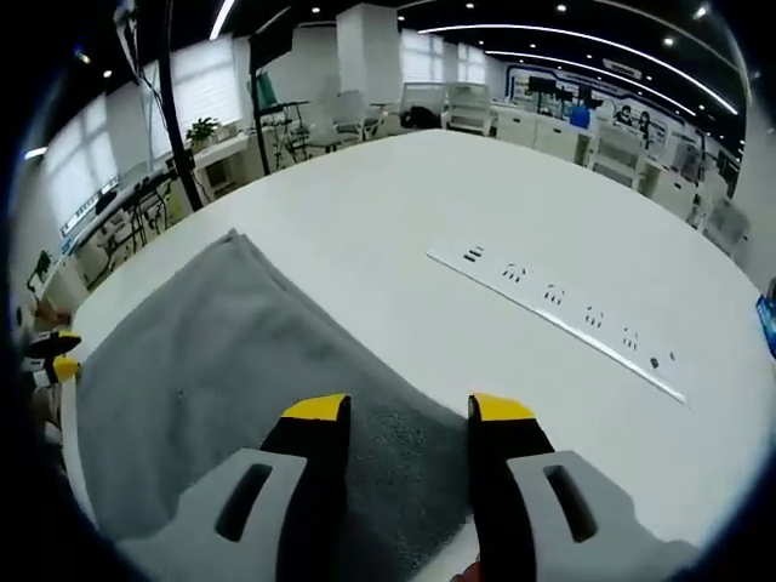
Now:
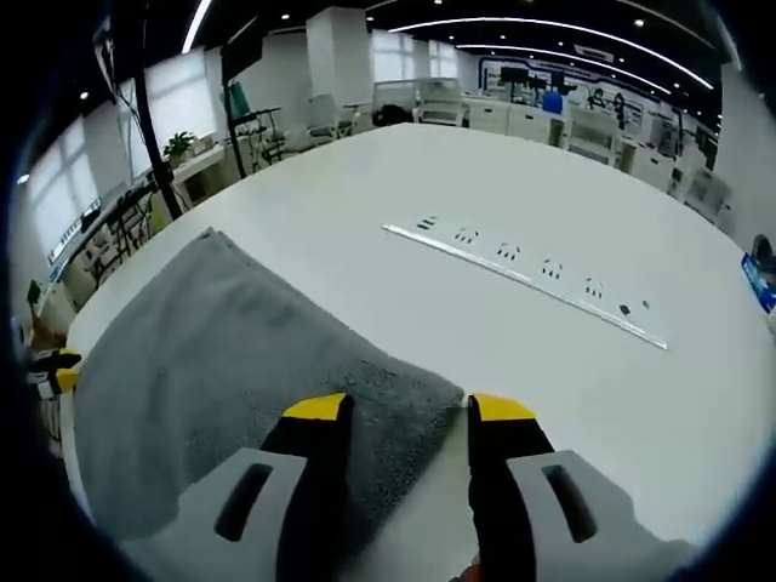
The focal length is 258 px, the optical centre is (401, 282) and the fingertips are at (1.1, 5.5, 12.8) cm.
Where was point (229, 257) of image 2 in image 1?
[253, 266]
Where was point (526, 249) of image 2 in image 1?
[570, 291]
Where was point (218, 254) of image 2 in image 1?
[241, 261]
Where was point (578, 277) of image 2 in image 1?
[617, 326]
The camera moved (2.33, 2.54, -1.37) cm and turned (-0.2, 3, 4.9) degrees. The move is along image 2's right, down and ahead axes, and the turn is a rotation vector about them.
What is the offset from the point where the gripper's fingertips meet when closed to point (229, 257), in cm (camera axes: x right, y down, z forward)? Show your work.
Same point in image 1: (253, 266)
Lens distortion: too large to triangulate
Depth by eye ≈ 23.2 cm
Right of the camera ≈ -18.6 cm
Down from the camera ≈ -2.7 cm
From the fingertips = (right, down, depth) - fingertips = (-18.6, -2.7, 23.2) - (1.1, 5.5, 12.8) = (-19.7, -8.2, 10.4) cm
Between the fingers? no
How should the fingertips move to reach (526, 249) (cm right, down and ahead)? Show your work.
Same point in image 1: (570, 291)
Lens distortion: too large to triangulate
Depth by eye ≈ 21.3 cm
Right of the camera ≈ 11.4 cm
Down from the camera ≈ -3.0 cm
From the fingertips = (right, down, depth) - fingertips = (11.4, -3.0, 21.3) - (1.1, 5.5, 12.8) = (10.3, -8.5, 8.5) cm
Between the fingers? no
